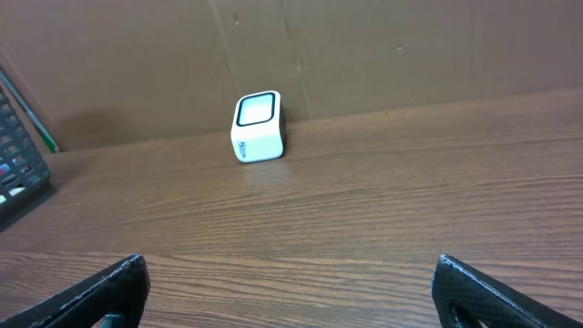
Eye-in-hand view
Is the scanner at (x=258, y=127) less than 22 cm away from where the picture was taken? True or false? False.
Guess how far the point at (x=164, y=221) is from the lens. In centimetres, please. 44.7 cm.
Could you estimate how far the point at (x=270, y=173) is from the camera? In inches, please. 19.5 in.
